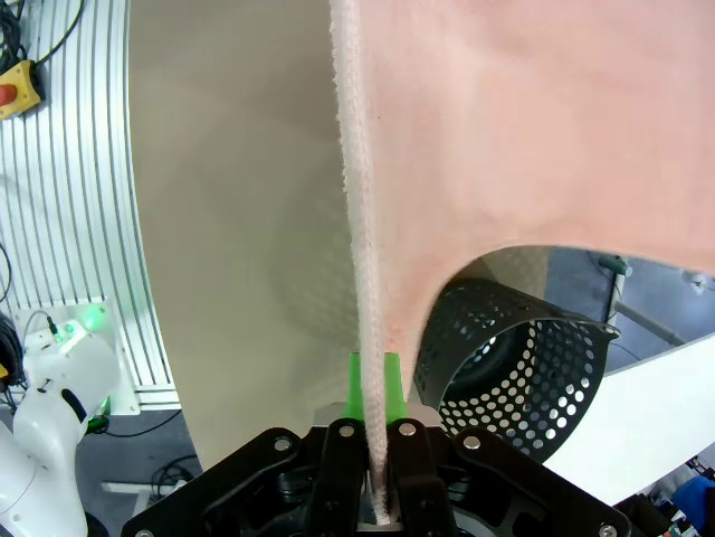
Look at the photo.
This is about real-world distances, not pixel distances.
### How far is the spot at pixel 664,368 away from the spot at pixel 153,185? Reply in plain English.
The 3D distance between the spot at pixel 664,368 and the spot at pixel 153,185 comes to 1137 mm.

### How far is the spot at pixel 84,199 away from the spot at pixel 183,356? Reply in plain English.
The 3D distance between the spot at pixel 84,199 and the spot at pixel 183,356 comes to 323 mm.

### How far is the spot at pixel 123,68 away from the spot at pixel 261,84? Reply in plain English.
The 3D distance between the spot at pixel 123,68 and the spot at pixel 261,84 comes to 283 mm.

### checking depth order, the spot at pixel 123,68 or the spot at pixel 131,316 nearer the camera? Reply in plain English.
Of the spot at pixel 123,68 and the spot at pixel 131,316, the shallower in depth is the spot at pixel 123,68.

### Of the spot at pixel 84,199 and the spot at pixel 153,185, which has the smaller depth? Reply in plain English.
Comparing how far the spot at pixel 84,199 and the spot at pixel 153,185 are from the camera, the nearer is the spot at pixel 153,185.

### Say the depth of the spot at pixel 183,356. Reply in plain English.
In this image, the depth of the spot at pixel 183,356 is roughly 540 mm.

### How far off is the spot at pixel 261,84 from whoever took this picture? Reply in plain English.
The distance from the camera to the spot at pixel 261,84 is 451 mm.

